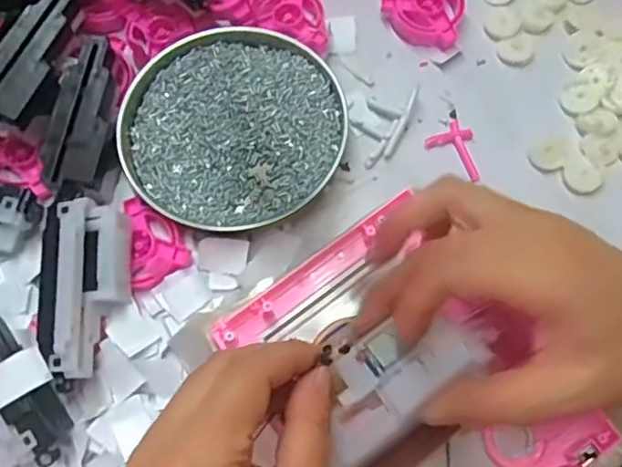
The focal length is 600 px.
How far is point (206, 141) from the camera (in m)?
0.364
